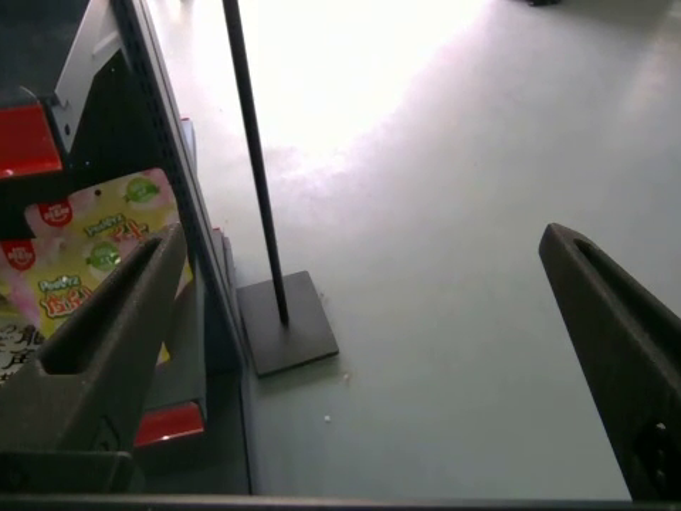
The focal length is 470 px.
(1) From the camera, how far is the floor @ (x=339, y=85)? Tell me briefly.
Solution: 6.8 ft or so.
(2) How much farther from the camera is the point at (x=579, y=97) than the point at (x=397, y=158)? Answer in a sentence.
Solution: It's 1.3 ft farther away.
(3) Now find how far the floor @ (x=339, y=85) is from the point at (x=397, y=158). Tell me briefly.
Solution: 1.7 ft or so.
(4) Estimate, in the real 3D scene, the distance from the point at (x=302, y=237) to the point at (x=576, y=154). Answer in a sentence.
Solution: The distance is about 3.9 ft.
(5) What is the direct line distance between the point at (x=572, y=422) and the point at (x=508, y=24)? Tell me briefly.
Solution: Around 7.3 ft.
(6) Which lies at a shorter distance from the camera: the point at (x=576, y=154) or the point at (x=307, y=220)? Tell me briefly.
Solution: The point at (x=307, y=220), by the look of it.
